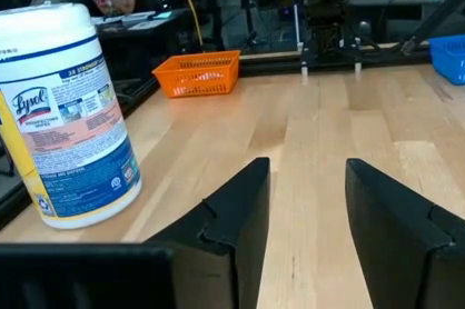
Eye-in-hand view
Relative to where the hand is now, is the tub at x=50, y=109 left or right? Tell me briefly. Left, judging by the image.
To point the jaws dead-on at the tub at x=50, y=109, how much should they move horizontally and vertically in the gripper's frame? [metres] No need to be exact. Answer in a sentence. It's 0.21 m left and 0.05 m down in the gripper's frame.
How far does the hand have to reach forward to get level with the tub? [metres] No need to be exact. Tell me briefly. 0.20 m more.
